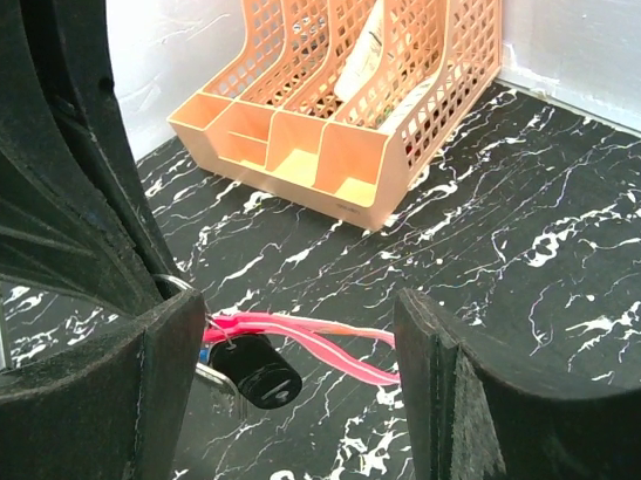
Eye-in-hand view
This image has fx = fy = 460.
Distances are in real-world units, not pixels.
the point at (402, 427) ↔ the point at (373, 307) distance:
0.119 m
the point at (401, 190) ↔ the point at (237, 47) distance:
0.438 m
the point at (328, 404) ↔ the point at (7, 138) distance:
0.347 m
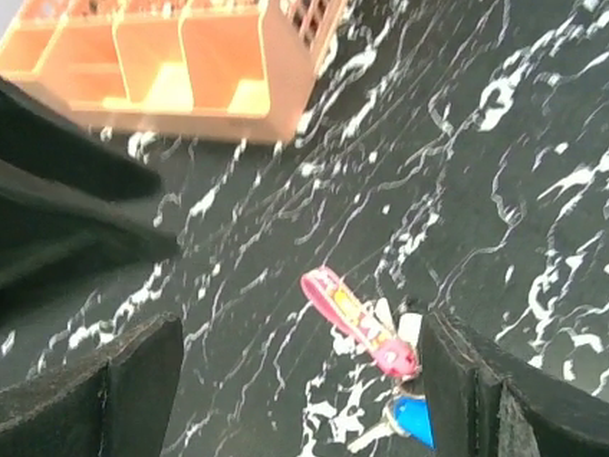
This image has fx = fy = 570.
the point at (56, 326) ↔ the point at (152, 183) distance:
0.311 m
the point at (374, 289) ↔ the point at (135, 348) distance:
0.292 m
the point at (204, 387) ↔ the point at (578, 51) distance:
0.365 m
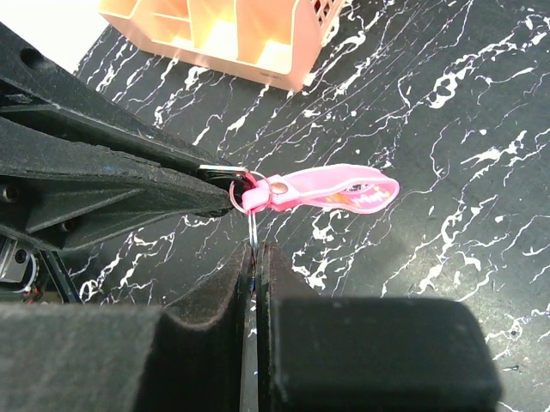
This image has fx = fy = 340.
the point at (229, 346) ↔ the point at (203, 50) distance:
0.482 m
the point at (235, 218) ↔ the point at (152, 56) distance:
0.334 m
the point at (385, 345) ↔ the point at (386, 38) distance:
0.450 m
